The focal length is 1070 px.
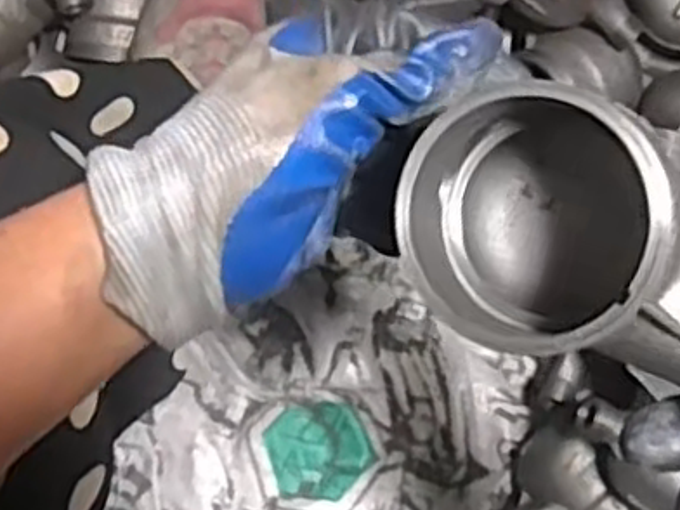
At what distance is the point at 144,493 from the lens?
2.585ft

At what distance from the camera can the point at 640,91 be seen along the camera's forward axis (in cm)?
75.7

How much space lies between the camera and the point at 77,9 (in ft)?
2.329

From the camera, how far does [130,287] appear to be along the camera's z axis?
30.7 centimetres

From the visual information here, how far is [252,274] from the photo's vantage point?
33.6 centimetres

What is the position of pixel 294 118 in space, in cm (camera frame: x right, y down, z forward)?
(-1.4, -4.1, 31.7)

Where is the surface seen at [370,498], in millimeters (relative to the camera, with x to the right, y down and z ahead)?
(22, 169, 777)

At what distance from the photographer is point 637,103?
0.760 metres

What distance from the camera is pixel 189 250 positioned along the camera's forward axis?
0.318 m

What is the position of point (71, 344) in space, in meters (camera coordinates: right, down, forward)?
(-0.076, 0.024, 0.311)

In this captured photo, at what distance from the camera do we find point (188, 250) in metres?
0.317

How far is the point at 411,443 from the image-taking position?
2.620 ft
